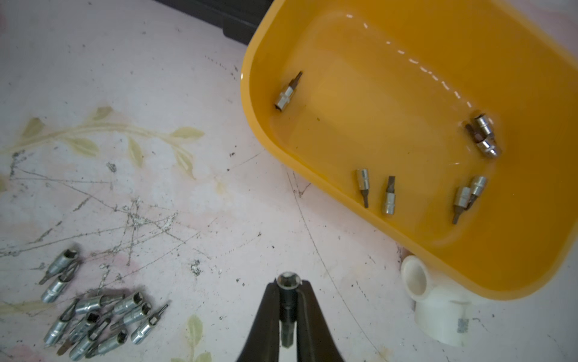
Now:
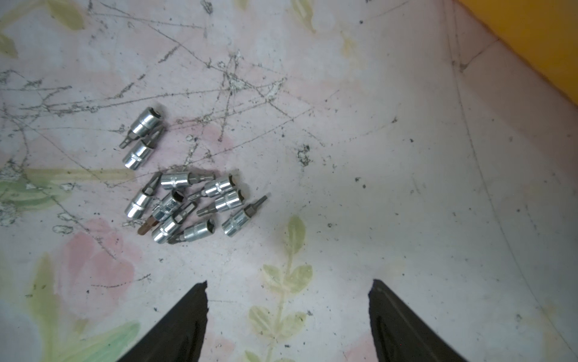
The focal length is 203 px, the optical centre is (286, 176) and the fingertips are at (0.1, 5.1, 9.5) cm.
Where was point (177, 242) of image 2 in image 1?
[93, 356]
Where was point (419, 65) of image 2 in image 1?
[272, 194]
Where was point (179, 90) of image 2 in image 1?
[92, 230]
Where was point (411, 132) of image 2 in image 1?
[272, 241]
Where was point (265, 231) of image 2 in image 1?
[170, 331]
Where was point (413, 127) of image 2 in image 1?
[273, 237]
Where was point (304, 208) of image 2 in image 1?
[200, 308]
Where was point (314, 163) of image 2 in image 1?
[204, 272]
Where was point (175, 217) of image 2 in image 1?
[90, 335]
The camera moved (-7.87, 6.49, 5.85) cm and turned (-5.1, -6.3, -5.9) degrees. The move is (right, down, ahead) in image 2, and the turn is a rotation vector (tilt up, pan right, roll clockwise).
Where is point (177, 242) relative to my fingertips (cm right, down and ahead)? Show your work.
In image 1: (93, 356)
Lens distortion: small, but non-square pixels can throw off triangulation
Depth by eye ≈ 13.6 cm
Right of the camera ≈ -7.3 cm
Down from the camera ≈ 4.1 cm
From the fingertips = (right, down, depth) − fingertips = (-7.3, 4.1, 13.6) − (0.1, 5.1, 9.5) = (-7.4, -1.0, 4.1) cm
Between the fingers? no
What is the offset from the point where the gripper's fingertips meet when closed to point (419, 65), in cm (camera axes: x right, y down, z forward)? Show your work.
In image 1: (272, 194)
Lens distortion: small
With the camera's turn undone = (272, 194) rotated by (5.1, 6.3, 5.9) degrees = (293, 176)
Parallax in x = 293 − 419 = -126 px
Pixels from centre = 293 − 286 = 7 px
Depth = (focal length × move right − pixels from centre × move ahead) / parallax = (203 × (-7.87) − 7 × 5.85) / (-126) = (-1597.61 − 40.95) / (-126) = -1638.56 / (-126) = 13.0 cm
Right of the camera ≈ 8.6 cm
Down from the camera ≈ -6.7 cm
From the fingertips = (right, down, depth) − fingertips = (8.6, -6.7, 13.0) − (0.1, 5.1, 9.5) = (8.5, -11.8, 3.5) cm
Between the fingers? no
